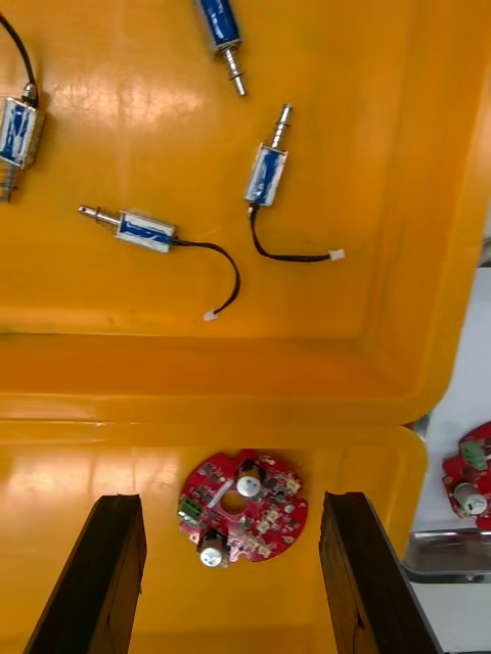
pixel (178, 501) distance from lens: 0.292 meters.
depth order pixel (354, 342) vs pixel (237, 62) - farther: Pixel (354, 342).
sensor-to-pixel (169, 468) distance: 0.282 meters.
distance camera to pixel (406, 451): 0.212 meters.
